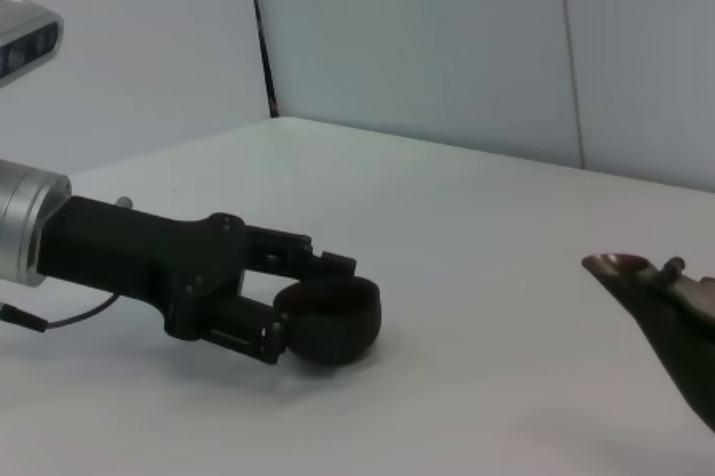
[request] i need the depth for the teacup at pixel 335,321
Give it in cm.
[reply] Close to 44.6 centimetres.
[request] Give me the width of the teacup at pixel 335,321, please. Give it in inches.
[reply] It measures about 1.8 inches.
